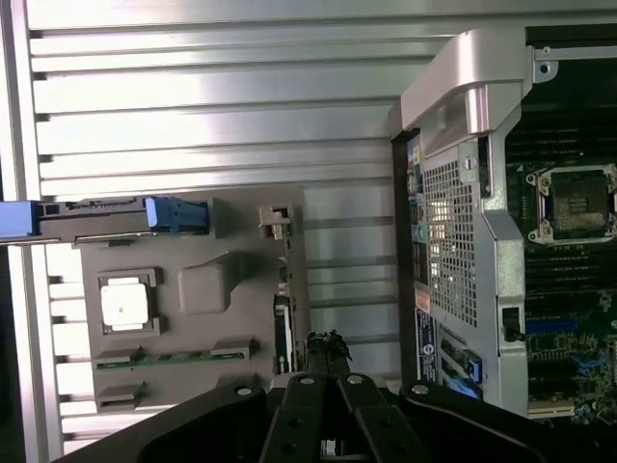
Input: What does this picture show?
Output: It shows a top-down view of an open computer chassis beside a grey fixture board holding several parts, all on a ribbed metal surface, with a dark gripper at the bottom edge.
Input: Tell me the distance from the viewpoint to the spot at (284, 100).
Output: about 37.4 cm
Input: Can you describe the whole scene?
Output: A ribbed silver metal surface fills the background, with a grey board on the left holding computer-like parts, including a square chip and a piece with blue ends. On the right is an open metal computer case with a perforated panel and a green circuit board inside. A dark robot gripper reaches in from the bottom edge.
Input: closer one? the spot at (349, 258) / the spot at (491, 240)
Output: the spot at (491, 240)
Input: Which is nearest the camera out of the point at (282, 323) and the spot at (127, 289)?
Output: the point at (282, 323)
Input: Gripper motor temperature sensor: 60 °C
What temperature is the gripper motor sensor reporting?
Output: The gripper motor sensor reports 60 °C.
